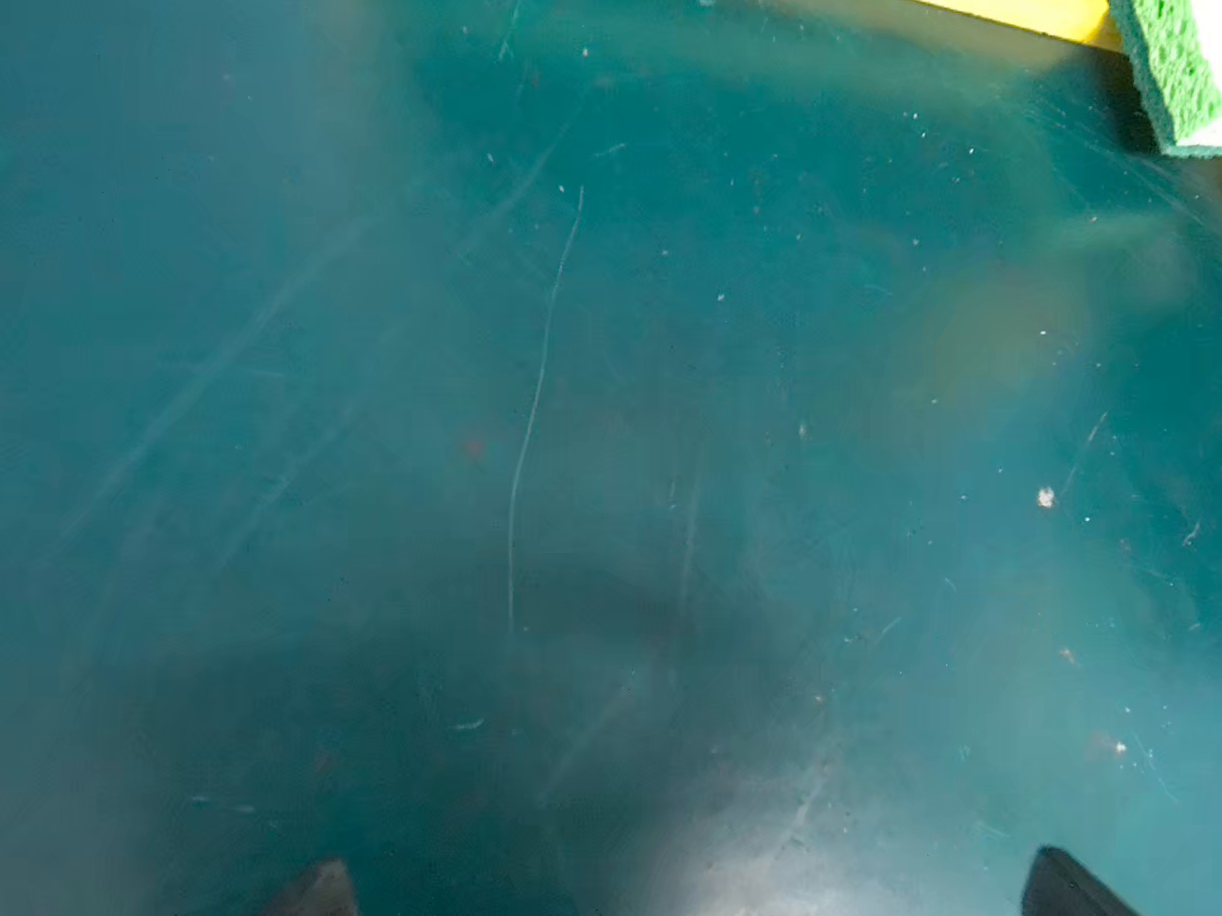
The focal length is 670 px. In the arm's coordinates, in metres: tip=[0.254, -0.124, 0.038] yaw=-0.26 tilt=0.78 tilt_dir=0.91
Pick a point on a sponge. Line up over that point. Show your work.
Sponge: pixel (1216, 18)
Going straight down, the gripper lands at: (619, 820)
Error right in the image: about 0.165 m
Error up in the image: about 0.193 m
Image right, in the arm's axes = (cos(yaw), sin(yaw)) = (cos(-0.26), sin(-0.26)) = (0.966, -0.257)
Image up, in the arm's axes = (-sin(yaw), cos(yaw)) = (0.257, 0.966)
Move = error right * image right + error up * image up = 0.165 * (0.966, -0.257) + 0.193 * (0.257, 0.966) = (0.209, 0.144) m
Target = tip + move = (0.254, -0.124) + (0.209, 0.144) = (0.463, 0.020) m
Length of the move = sqrt(0.209^2 + 0.144^2) = 0.254 m
Already lined up (within 0.02 m)? 0.254 >= 0.02, so no
